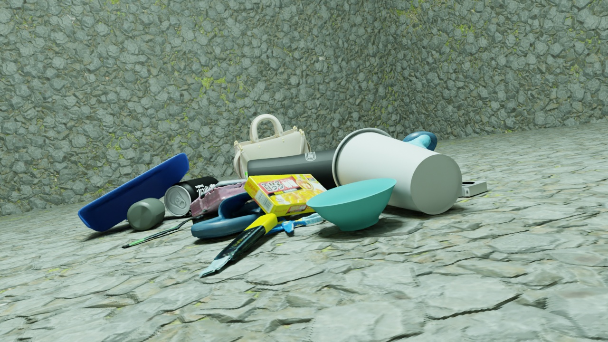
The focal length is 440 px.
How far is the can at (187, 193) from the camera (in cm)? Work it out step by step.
Edges: (209, 176), (173, 215)
Real size parallel to the image plane ≈ 12.7 cm
Size in the image = sqrt((209 - 173)^2 + (215 - 176)^2) = 53 px
Depth = focal length * real size / size in the image = 440 * 12.7 / 53 = 105.4 cm
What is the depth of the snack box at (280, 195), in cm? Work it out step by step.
Edges: (247, 192), (326, 190)
Real size parallel to the image plane ≈ 13.2 cm
Size in the image = sqrt((326 - 247)^2 + (192 - 190)^2) = 79 px
Depth = focal length * real size / size in the image = 440 * 13.2 / 79 = 73.5 cm
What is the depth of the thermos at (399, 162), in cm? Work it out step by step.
Edges: (336, 149), (459, 196)
Real size parallel to the image plane ≈ 20.5 cm
Size in the image = sqrt((459 - 336)^2 + (196 - 149)^2) = 132 px
Depth = focal length * real size / size in the image = 440 * 20.5 / 132 = 68.3 cm
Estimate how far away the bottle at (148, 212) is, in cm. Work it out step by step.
Edges: (126, 214), (165, 214)
Real size parallel to the image plane ≈ 8.0 cm
Size in the image = 165 - 126 = 39 px
Depth = focal length * real size / size in the image = 440 * 8.0 / 39 = 90.3 cm
